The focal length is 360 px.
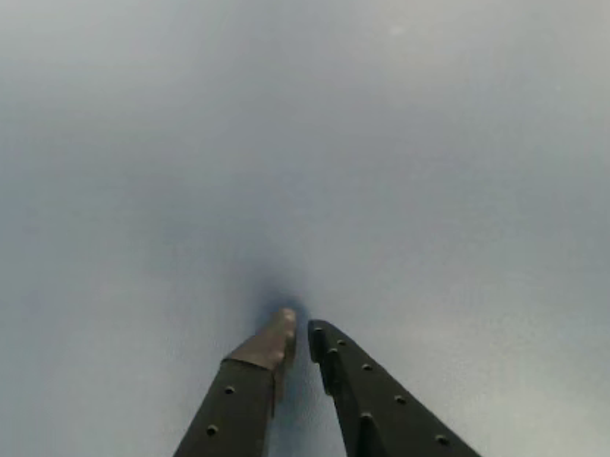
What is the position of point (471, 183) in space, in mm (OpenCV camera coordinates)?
(53, -15, 128)

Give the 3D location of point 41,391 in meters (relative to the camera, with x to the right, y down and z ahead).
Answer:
(-0.090, 0.057, 0.112)

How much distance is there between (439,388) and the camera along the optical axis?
0.13m

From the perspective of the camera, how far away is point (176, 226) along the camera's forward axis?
0.12 meters

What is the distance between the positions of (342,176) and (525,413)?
0.332 ft

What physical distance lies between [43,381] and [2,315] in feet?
0.09

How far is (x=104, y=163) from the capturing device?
0.364 ft

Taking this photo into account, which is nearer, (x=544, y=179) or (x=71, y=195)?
(x=71, y=195)

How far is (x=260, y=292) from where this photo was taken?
0.398 feet

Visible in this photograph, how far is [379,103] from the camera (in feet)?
0.40

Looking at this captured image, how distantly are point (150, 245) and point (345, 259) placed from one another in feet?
0.21

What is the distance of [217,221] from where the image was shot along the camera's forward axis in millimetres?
117

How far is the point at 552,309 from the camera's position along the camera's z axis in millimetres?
135

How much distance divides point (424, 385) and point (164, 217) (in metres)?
0.10

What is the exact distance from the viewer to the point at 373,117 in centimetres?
12.2

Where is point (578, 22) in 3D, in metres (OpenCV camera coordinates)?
(0.087, -0.067, 0.129)

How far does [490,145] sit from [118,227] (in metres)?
0.12

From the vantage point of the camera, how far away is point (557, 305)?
135mm

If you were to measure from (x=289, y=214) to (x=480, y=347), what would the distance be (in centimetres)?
7.7

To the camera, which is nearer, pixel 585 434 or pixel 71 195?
pixel 71 195

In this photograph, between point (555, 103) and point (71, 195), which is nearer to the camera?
point (71, 195)
